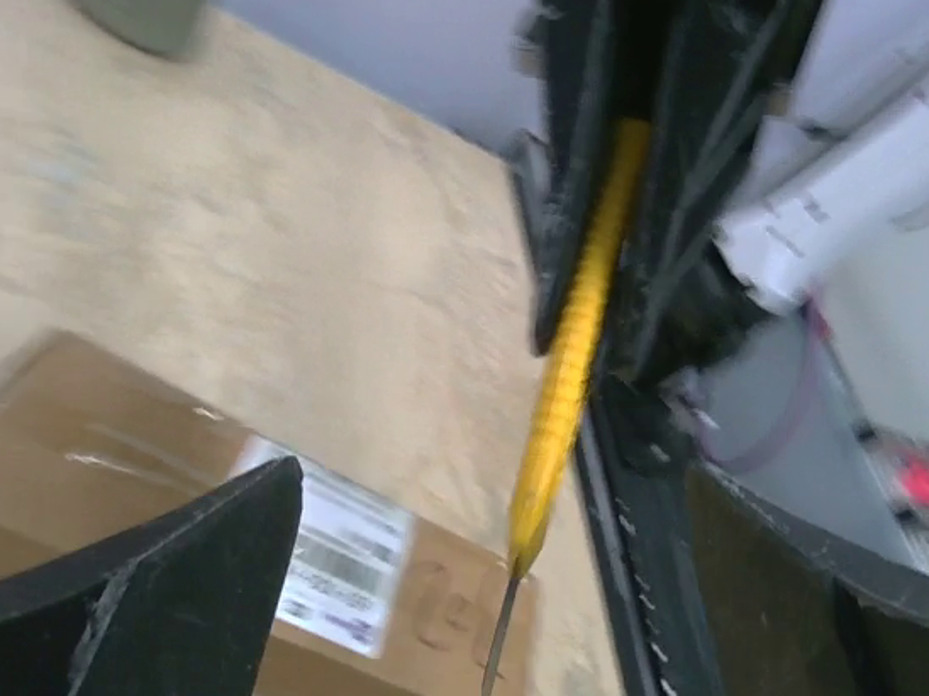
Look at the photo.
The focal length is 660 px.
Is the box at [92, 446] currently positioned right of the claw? Nope.
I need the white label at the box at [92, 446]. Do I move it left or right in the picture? Left.
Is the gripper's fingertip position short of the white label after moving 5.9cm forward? Nope.
